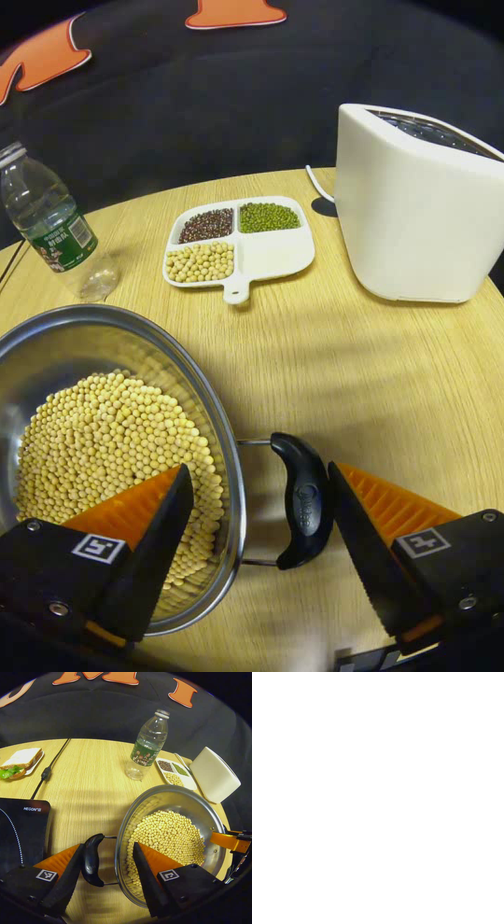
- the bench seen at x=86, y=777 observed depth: 26 cm.
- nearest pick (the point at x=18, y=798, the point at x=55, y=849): The point at x=55, y=849.
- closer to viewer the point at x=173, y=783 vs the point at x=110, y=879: The point at x=110, y=879.
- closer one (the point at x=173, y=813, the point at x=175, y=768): The point at x=173, y=813.
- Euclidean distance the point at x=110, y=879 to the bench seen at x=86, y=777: 26 cm.
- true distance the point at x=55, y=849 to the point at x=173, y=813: 26 cm.
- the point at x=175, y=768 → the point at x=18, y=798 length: 50 cm.
